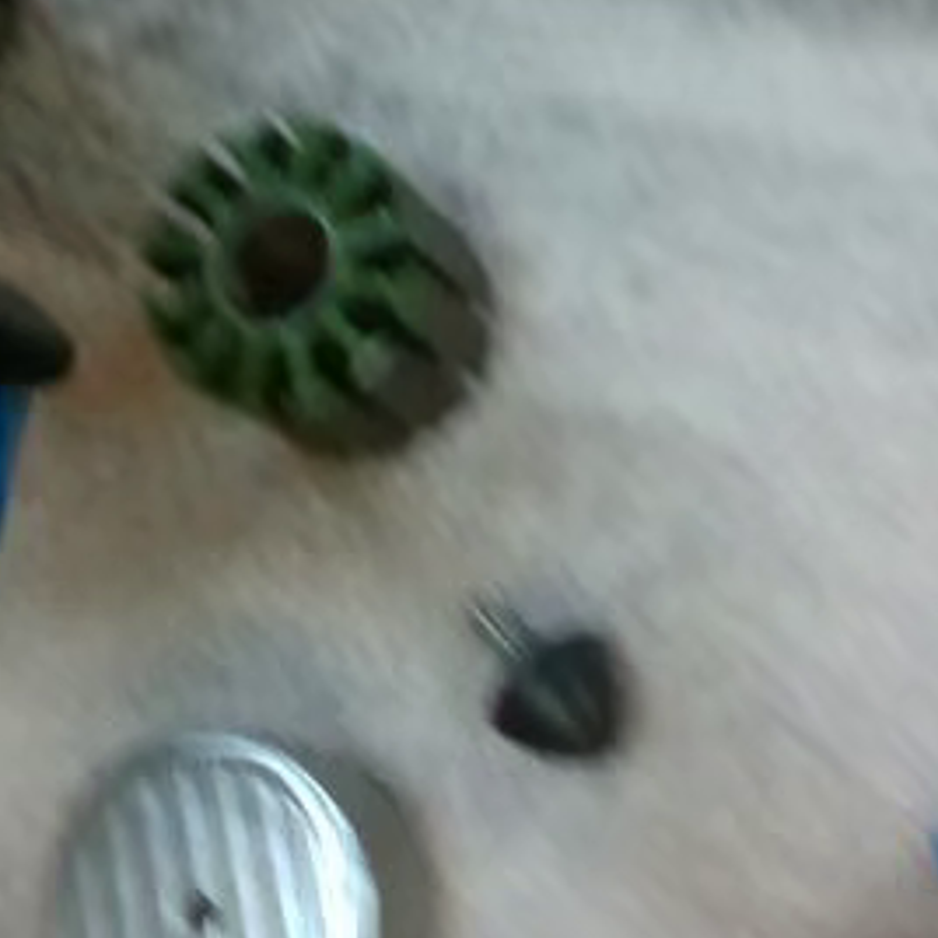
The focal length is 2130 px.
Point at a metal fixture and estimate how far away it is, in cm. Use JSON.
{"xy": [323, 302], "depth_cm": 27.9}
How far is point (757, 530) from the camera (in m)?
0.294
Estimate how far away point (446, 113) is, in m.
0.316
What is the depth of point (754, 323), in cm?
29.7
